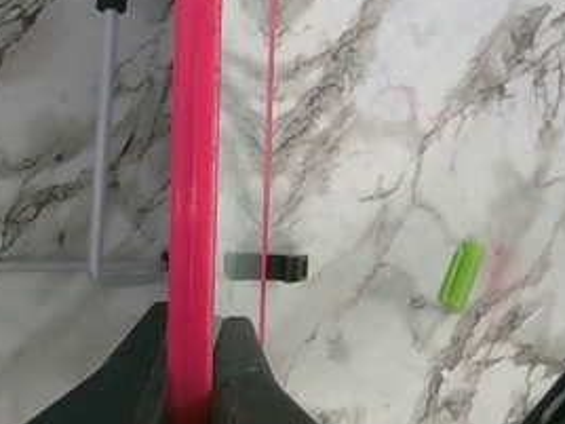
- pixel (9, 406) camera range: 36 centimetres.
- distance camera to pixel (429, 193): 49 centimetres.
- estimated depth of pixel (148, 68): 39 centimetres.
- camera-nearest of pixel (106, 152) and pixel (359, 207): Pixel (106, 152).
- farther item, pixel (112, 76) vs pixel (521, 106): Pixel (521, 106).
